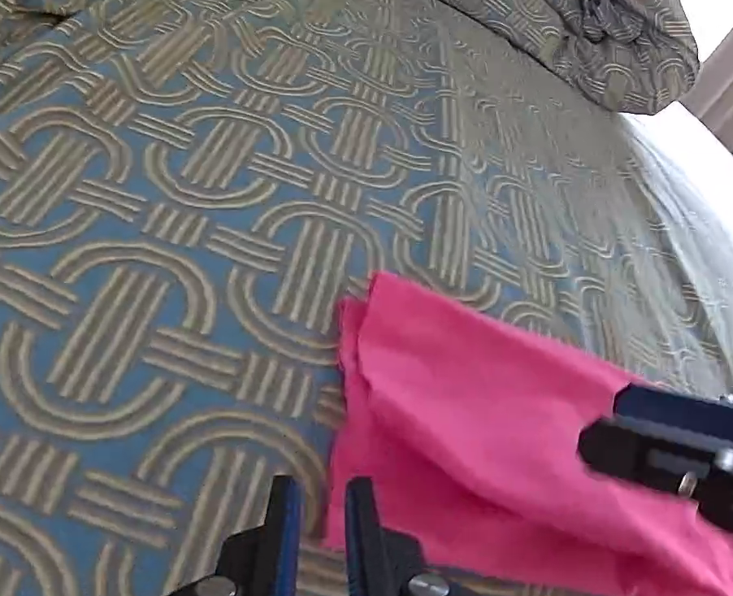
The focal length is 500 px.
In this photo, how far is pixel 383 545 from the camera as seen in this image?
8.3 cm

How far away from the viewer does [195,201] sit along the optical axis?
0.671 ft

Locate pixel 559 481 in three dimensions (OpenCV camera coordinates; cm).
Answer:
(7.6, 6.8, 17.3)

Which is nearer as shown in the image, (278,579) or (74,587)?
(278,579)

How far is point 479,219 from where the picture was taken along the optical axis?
0.286 meters

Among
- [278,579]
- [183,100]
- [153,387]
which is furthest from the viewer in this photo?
[183,100]

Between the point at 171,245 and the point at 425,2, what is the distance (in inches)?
20.20

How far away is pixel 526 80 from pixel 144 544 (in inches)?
21.97

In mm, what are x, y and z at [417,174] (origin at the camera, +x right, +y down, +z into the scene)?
(30, -72, 285)

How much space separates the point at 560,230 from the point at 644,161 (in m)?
0.361

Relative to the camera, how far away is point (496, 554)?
0.160 metres

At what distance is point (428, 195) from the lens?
0.905 feet

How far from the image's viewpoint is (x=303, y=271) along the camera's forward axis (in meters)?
0.205

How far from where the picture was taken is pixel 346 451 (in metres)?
0.161

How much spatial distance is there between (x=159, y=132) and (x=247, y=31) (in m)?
0.129

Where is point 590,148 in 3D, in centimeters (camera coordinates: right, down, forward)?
(23.6, -16.3, 47.5)

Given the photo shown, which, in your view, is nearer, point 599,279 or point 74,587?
point 74,587

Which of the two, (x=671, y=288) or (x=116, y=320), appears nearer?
(x=116, y=320)

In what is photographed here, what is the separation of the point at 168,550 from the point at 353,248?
5.87 inches

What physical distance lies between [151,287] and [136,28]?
0.659ft

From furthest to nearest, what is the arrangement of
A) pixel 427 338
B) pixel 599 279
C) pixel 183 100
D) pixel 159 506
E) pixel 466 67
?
pixel 466 67 → pixel 599 279 → pixel 183 100 → pixel 427 338 → pixel 159 506

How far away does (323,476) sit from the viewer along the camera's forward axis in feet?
0.510

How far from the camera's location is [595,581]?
0.169 metres
